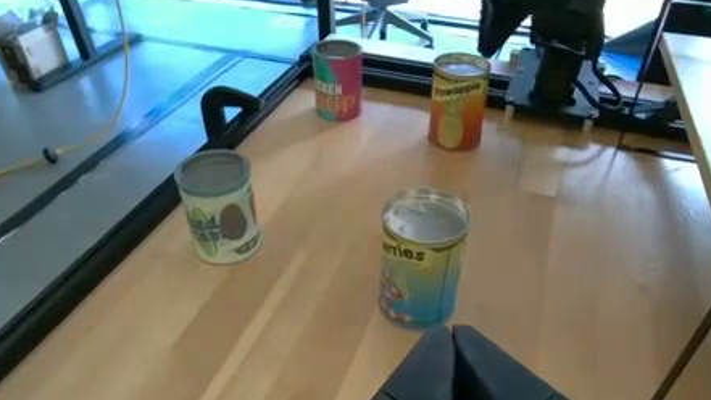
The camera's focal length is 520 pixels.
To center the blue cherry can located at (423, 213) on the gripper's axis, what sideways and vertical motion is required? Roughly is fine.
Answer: right: 1 centimeter, then down: 5 centimeters
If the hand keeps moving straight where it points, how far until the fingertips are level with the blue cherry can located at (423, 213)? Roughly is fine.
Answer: 30 centimeters
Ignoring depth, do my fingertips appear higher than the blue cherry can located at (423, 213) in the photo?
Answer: no
